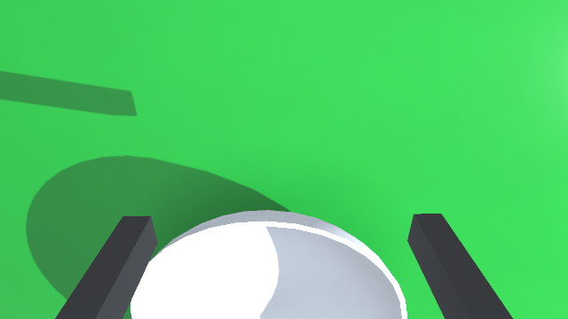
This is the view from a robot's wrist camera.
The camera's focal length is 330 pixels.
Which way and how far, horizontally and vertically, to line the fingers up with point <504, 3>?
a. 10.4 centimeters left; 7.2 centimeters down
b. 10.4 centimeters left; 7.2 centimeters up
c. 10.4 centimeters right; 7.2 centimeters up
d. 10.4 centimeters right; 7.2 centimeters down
c
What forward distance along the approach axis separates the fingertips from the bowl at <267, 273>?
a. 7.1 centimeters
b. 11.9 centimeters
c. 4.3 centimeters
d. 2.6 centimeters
a
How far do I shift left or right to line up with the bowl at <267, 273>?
1.1 centimeters left.
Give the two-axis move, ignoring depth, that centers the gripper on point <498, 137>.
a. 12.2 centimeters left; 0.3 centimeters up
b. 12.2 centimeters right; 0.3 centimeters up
b
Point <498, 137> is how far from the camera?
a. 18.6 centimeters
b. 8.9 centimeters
a
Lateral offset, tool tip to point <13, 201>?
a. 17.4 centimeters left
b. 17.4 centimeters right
a
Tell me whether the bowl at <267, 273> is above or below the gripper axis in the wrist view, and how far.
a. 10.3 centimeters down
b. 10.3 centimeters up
a
